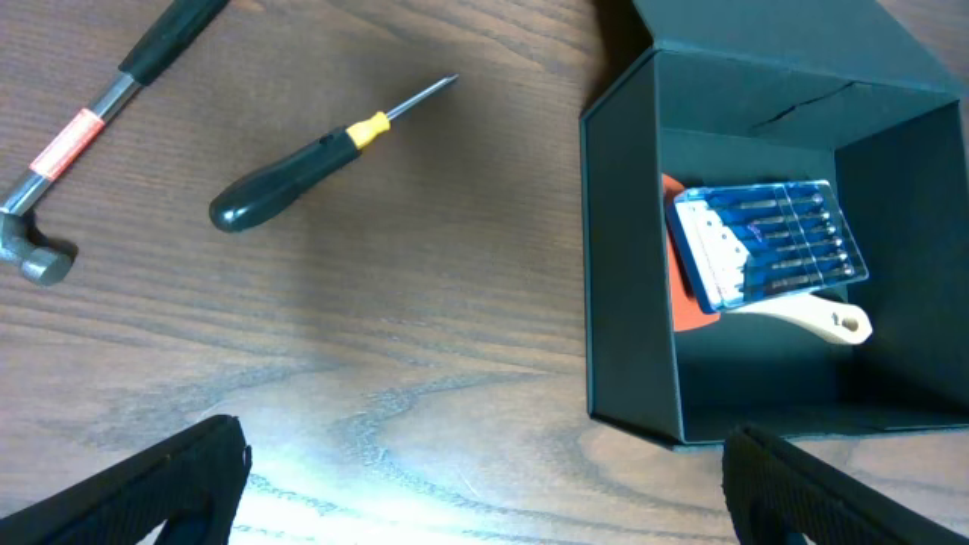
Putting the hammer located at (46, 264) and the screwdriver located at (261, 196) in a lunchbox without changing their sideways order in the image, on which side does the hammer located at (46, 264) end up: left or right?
left

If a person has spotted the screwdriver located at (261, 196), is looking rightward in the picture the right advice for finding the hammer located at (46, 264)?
no

